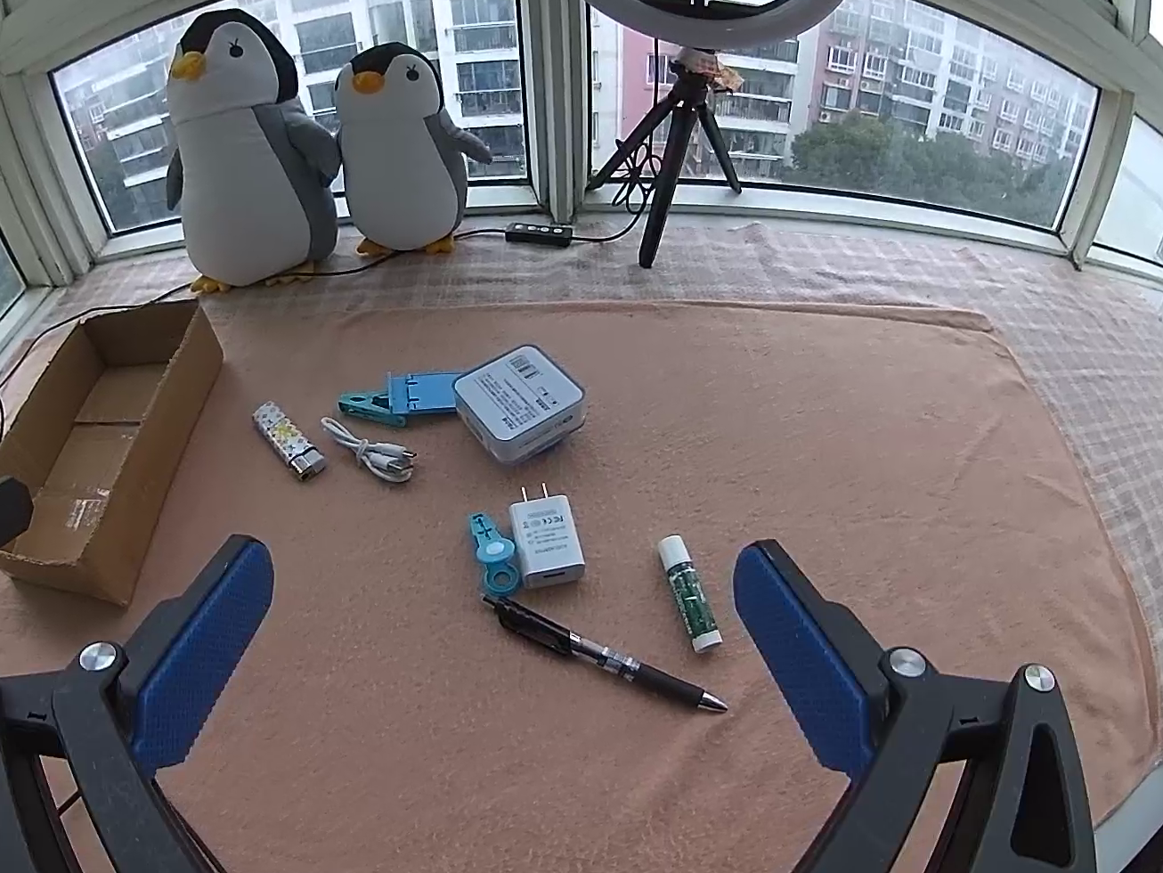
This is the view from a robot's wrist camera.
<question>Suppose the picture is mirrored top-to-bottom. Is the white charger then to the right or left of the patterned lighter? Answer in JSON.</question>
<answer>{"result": "right"}</answer>
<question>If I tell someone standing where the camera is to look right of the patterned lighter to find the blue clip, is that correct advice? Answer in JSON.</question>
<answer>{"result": "yes"}</answer>
